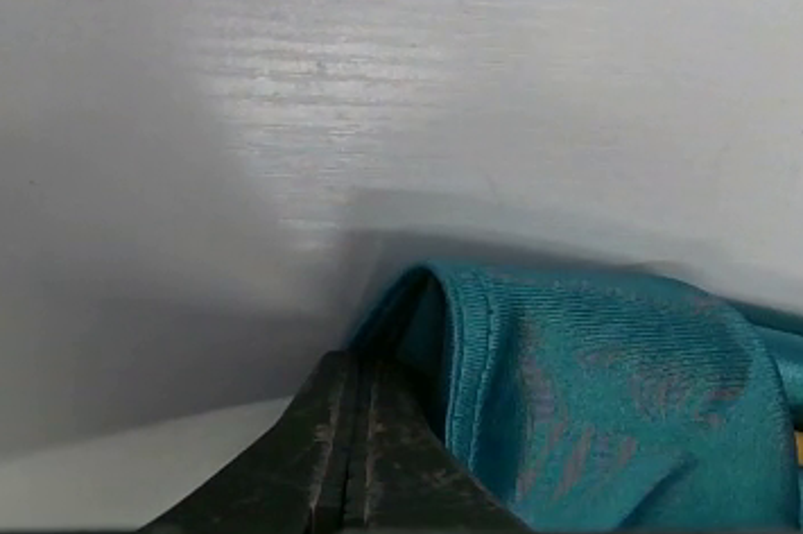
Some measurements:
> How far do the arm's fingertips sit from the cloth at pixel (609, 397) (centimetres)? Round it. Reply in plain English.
The cloth at pixel (609, 397) sits 4 cm from the gripper's fingertips.
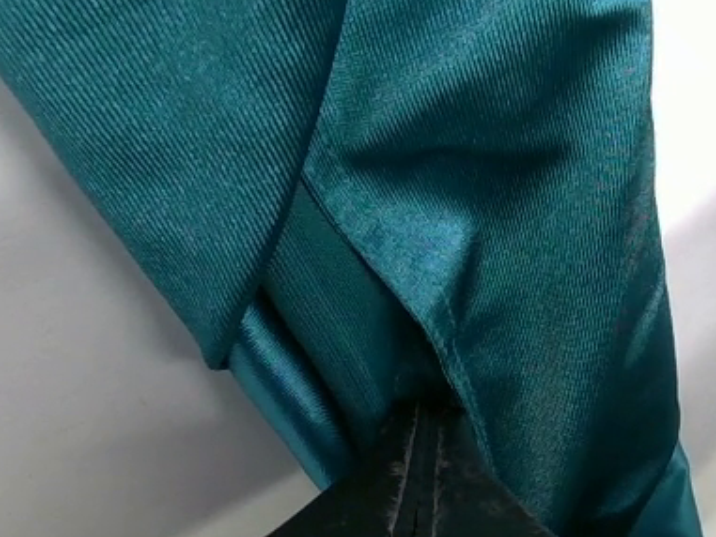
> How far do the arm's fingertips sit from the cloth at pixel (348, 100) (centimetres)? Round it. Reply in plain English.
The cloth at pixel (348, 100) sits 7 cm from the gripper's fingertips.
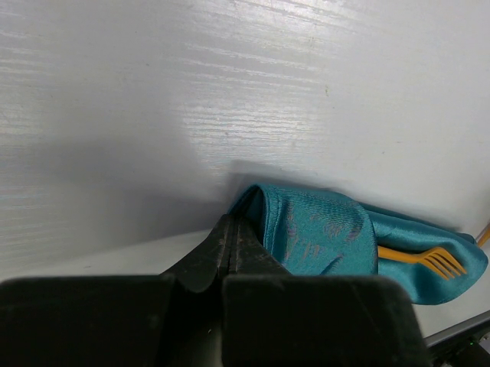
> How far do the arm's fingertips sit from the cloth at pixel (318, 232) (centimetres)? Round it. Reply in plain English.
The cloth at pixel (318, 232) sits 4 cm from the gripper's fingertips.
